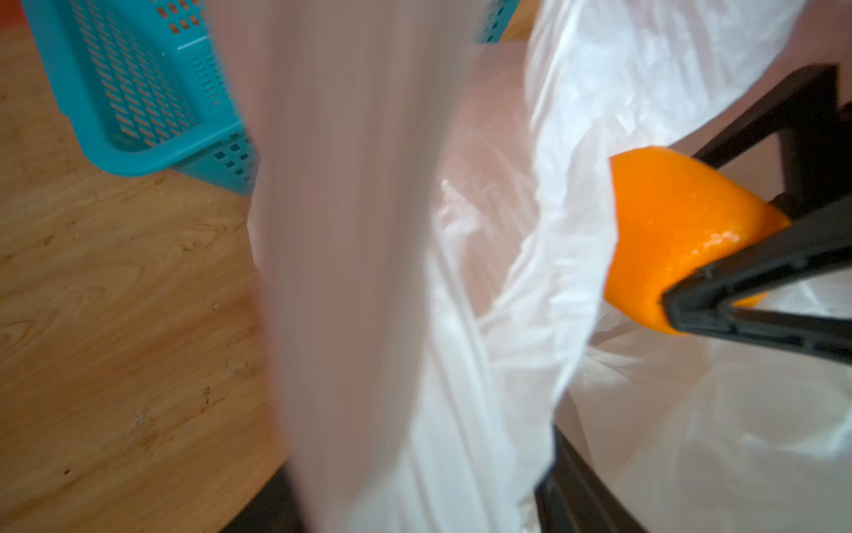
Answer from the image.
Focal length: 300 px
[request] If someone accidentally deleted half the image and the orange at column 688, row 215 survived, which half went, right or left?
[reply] left
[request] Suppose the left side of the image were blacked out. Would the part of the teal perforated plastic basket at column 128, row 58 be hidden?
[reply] yes
